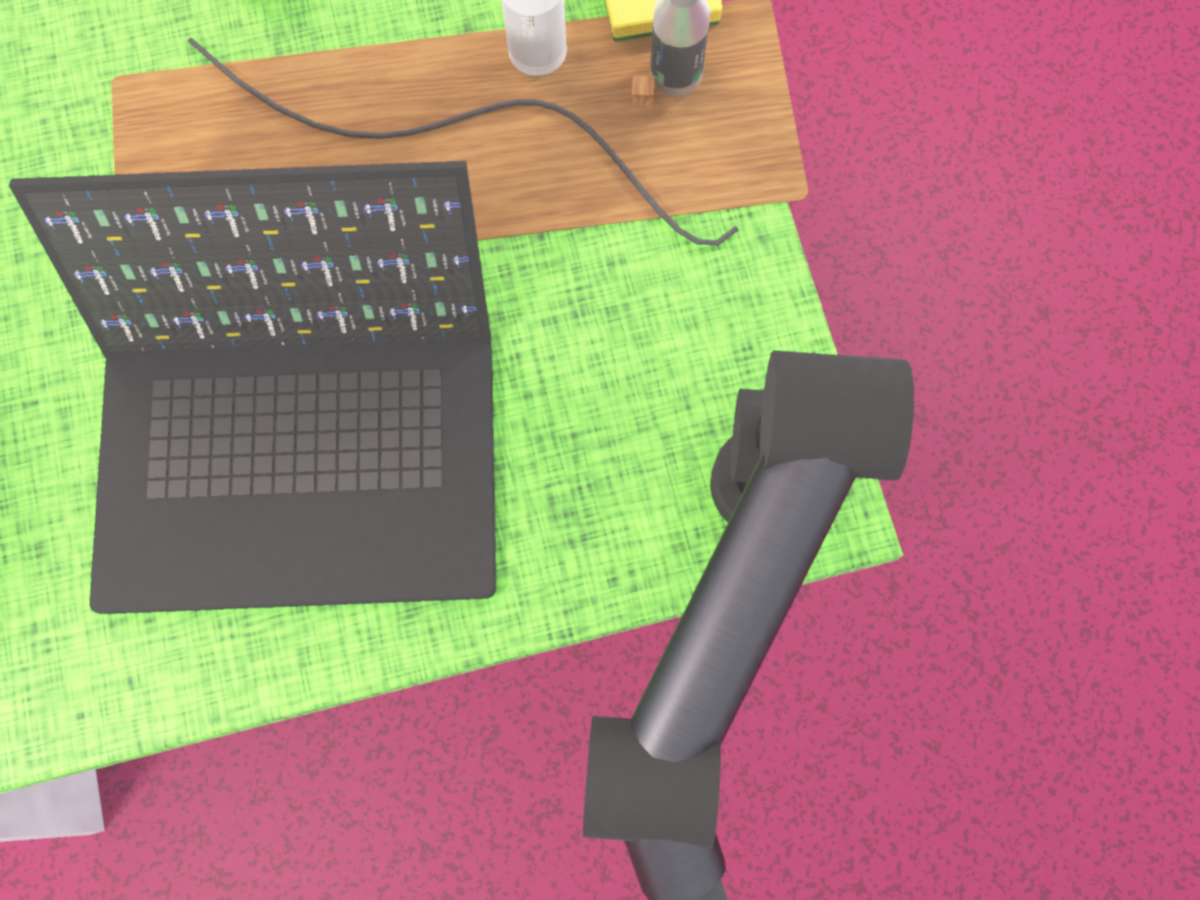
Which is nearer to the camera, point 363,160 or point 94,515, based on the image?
point 94,515

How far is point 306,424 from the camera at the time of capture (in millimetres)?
1142

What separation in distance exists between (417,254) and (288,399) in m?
0.197

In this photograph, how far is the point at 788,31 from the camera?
6.512 feet

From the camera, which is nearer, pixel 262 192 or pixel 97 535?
pixel 262 192

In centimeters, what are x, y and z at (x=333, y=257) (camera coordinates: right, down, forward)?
(-22.4, -16.2, 106.0)

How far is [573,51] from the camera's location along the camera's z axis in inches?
49.37

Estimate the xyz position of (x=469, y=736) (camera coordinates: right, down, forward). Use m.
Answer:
(-0.176, 0.387, 1.702)

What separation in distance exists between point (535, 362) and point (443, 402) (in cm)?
9.4

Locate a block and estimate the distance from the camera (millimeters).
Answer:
[642, 90], 1219 millimeters

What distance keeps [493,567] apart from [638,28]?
1.807ft

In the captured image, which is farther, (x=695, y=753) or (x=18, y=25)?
(x=18, y=25)

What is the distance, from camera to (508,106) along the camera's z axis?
1235 mm

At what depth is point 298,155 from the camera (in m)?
1.226

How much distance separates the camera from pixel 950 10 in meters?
1.993

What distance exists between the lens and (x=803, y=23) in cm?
198.9

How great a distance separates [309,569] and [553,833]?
28.20 inches

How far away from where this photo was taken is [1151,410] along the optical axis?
181.7 cm
